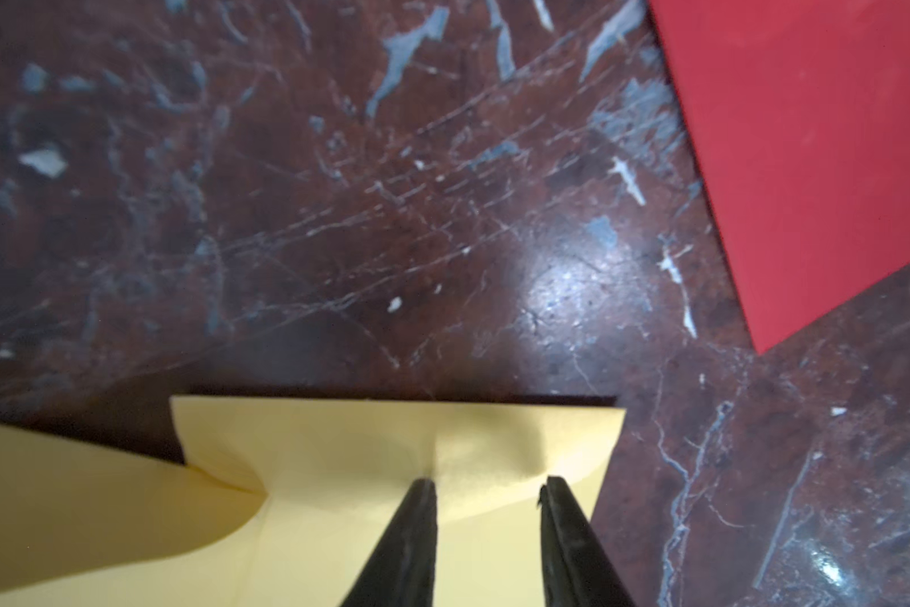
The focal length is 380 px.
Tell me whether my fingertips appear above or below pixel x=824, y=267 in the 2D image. The fingertips appear below pixel x=824, y=267 in the 2D image.
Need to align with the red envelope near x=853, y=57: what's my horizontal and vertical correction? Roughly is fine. About 7 centimetres right and 9 centimetres up.
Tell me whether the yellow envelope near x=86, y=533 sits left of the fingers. yes
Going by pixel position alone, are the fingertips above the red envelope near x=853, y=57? No.
